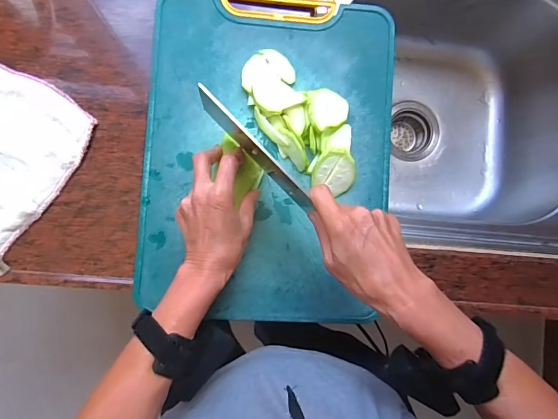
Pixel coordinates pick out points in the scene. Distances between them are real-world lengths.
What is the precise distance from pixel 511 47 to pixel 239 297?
0.609 metres

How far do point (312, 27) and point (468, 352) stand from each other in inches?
16.02

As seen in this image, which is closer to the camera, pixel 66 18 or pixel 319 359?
pixel 319 359

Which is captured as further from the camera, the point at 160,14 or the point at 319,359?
the point at 160,14

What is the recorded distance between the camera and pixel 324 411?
363 mm

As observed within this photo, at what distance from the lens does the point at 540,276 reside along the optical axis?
51.4 centimetres

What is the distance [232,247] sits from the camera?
40.2cm

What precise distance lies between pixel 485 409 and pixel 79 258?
44.5cm

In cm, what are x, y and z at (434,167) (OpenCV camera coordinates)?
(29.2, -7.8, 74.4)

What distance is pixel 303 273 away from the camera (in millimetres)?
489

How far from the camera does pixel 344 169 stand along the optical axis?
479 mm

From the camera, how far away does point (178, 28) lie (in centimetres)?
49.6

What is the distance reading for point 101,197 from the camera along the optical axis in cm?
49.0

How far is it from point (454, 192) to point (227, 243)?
51.5cm

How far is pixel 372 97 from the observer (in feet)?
1.657

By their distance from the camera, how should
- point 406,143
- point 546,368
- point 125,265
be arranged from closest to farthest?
1. point 125,265
2. point 406,143
3. point 546,368

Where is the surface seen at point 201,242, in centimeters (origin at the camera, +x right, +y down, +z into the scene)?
(-7.5, 3.2, 39.7)

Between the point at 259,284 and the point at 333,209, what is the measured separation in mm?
177

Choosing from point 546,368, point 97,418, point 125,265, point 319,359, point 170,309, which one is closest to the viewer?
point 97,418

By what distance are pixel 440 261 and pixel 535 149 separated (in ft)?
1.026

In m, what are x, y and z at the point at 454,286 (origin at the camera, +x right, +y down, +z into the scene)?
(0.225, 0.099, 0.509)

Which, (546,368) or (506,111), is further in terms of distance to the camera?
(546,368)

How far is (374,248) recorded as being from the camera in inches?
13.15
